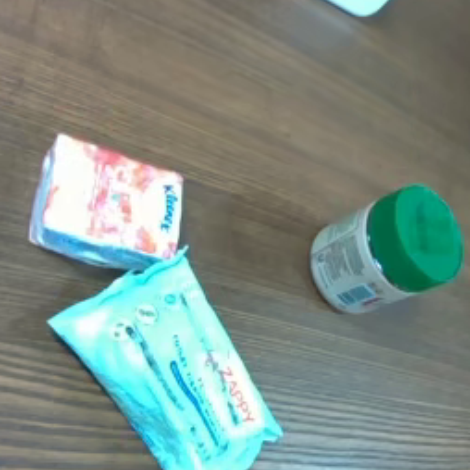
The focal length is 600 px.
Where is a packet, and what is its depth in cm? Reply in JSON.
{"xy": [108, 208], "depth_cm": 30.4}
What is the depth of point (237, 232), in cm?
38.9
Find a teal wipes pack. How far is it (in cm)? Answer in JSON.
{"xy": [145, 333], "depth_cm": 29.2}
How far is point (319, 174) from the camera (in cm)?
45.6
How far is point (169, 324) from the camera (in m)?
0.301
